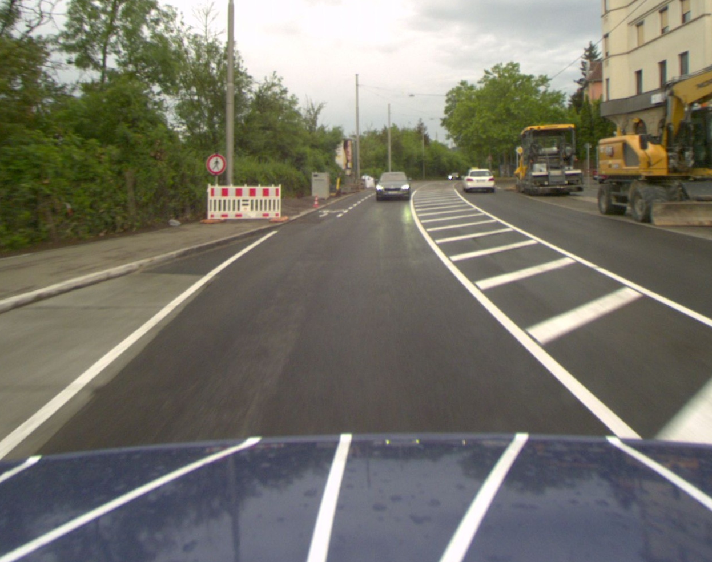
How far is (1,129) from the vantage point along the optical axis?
9.81 metres

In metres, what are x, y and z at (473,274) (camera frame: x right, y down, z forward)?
(1.93, -0.16, 8.79)

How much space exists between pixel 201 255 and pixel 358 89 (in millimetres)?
37772

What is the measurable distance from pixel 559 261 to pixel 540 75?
180ft

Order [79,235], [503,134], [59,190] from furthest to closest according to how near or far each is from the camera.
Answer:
[503,134] > [79,235] > [59,190]

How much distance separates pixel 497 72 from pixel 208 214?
4976 cm

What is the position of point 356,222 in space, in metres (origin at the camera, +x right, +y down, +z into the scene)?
(0.00, -1.89, 16.35)

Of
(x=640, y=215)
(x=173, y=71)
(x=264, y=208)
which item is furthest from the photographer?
(x=264, y=208)

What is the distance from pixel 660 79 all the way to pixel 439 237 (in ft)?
85.0

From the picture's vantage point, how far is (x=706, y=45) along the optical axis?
25.3m

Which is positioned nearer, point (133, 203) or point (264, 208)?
point (133, 203)

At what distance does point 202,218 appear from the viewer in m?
15.1

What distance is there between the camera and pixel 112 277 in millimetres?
8087

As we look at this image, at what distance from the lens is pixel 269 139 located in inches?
999

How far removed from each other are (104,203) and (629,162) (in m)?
14.2

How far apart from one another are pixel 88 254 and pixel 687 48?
1235 inches

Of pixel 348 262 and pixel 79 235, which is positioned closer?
pixel 348 262

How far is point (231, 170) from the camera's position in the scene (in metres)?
16.2

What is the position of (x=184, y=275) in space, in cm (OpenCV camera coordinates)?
(-283, -13, 863)

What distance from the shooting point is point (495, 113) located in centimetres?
5631

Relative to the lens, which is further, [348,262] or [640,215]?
[640,215]

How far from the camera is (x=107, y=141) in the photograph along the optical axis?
14.4m

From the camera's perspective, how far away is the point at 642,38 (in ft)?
105
